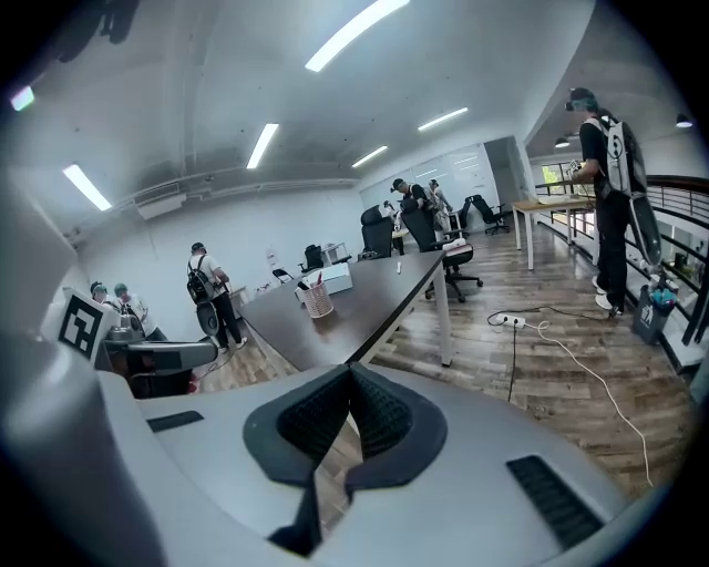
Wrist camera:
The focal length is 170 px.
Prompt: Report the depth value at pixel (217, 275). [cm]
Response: 191.0 centimetres

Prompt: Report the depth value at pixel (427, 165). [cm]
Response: 421.1 centimetres

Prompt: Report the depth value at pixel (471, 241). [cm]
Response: 346.5 centimetres

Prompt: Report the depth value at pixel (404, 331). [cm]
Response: 150.7 centimetres

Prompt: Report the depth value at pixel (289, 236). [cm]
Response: 437.7 centimetres

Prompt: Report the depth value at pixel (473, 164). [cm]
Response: 342.4 centimetres

